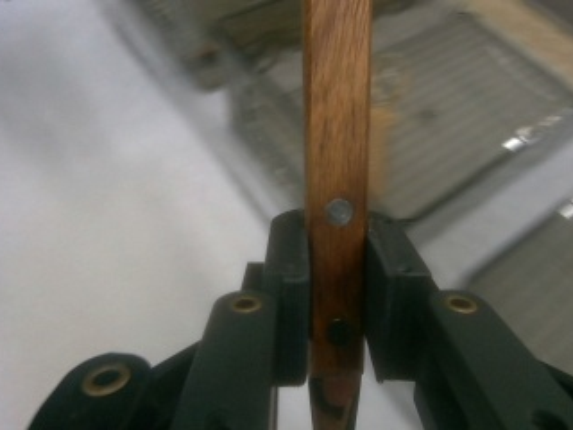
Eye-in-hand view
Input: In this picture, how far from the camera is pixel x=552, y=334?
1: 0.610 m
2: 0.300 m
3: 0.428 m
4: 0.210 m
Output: 4
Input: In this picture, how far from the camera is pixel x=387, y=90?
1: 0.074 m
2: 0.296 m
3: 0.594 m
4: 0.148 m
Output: 2
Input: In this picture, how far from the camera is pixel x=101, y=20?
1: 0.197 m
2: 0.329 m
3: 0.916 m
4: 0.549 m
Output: 2
